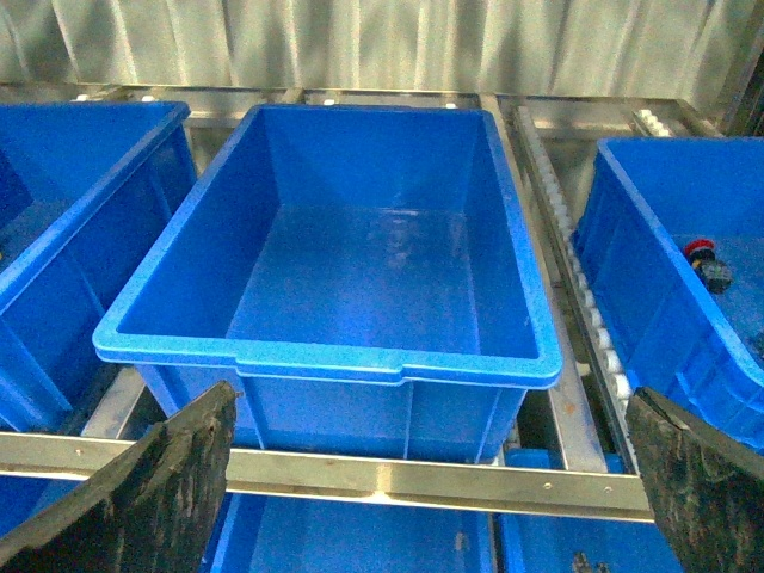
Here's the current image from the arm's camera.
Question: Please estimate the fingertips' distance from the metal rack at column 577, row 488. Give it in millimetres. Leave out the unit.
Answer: 375

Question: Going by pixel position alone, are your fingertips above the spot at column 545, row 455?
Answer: yes

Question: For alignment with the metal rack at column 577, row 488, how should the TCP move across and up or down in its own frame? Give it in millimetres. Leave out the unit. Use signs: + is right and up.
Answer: [158, -281]

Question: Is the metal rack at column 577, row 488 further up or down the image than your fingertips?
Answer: down

